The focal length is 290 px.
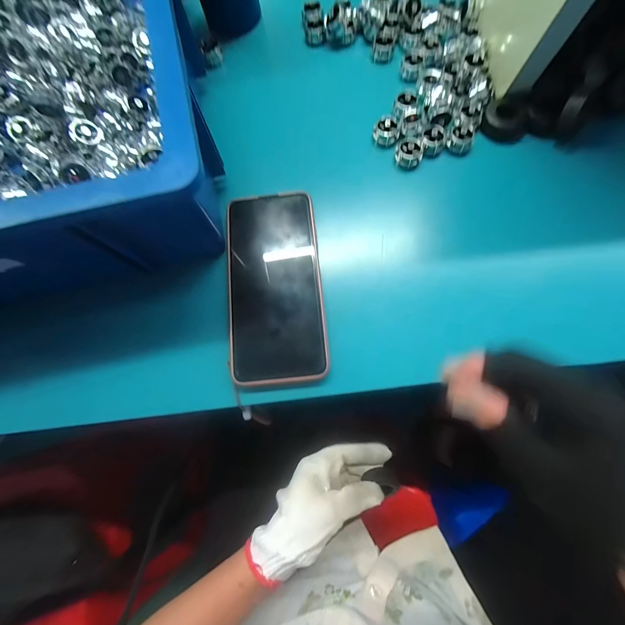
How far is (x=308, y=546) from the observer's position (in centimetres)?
25.8

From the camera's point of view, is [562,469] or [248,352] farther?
[248,352]

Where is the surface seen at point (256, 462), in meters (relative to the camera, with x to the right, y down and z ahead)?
(-0.130, 0.350, 0.669)

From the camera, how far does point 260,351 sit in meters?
0.231

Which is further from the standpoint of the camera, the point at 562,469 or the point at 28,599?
the point at 28,599

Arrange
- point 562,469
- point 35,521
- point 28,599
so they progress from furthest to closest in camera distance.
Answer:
point 35,521 → point 28,599 → point 562,469

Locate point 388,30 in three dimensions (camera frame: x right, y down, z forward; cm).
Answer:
(8.4, -31.1, 31.6)

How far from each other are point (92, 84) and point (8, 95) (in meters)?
0.078

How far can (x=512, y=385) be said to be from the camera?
0.159 meters

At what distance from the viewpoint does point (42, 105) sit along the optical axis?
0.277 m

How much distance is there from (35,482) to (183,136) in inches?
25.26

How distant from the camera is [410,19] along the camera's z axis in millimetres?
310

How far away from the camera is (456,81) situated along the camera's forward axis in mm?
289

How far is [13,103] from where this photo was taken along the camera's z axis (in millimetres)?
290

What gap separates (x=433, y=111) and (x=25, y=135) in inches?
15.70

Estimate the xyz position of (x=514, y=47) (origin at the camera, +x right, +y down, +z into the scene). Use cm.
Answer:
(20.3, -26.6, 28.9)

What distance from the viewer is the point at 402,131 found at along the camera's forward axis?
0.285 metres

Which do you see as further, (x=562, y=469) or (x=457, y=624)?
(x=457, y=624)

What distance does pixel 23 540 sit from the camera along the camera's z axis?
42.2cm

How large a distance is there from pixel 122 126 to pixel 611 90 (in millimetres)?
464

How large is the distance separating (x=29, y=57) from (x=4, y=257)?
256mm

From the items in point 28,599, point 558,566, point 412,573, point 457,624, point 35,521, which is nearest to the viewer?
point 558,566

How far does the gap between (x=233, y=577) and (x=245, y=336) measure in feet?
0.768
